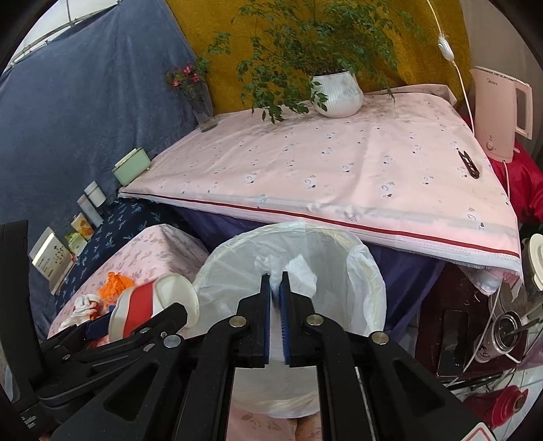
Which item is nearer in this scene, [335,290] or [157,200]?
[335,290]

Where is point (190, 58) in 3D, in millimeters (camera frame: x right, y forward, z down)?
(-437, 776, -898)

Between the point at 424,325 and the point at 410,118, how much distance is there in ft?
1.769

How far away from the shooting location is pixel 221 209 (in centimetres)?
39.9

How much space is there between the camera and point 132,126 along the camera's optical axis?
33.40 inches

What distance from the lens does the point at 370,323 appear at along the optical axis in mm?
166

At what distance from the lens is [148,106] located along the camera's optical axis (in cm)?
86.5

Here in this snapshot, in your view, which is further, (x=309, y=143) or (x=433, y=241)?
(x=309, y=143)

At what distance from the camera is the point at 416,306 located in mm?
463

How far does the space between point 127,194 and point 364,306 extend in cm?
98.6

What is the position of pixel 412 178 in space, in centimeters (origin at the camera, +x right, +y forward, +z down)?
(21.3, 26.5, -7.5)

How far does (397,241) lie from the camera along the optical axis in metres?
0.223

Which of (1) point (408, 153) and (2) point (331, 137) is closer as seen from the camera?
(1) point (408, 153)

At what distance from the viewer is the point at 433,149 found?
30.3 cm

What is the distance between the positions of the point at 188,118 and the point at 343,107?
0.990 meters

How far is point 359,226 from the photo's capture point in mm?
251

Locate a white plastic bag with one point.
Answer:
[342,271]

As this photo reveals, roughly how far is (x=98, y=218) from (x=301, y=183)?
107.0 cm
